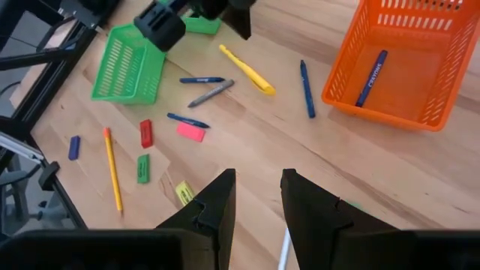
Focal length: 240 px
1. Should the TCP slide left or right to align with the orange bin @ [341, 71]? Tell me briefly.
My answer: right.
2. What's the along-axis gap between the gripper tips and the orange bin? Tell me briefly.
Approx. 7.8 inches.
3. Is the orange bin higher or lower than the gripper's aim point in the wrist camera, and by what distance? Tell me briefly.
Approximately 1.1 inches up.
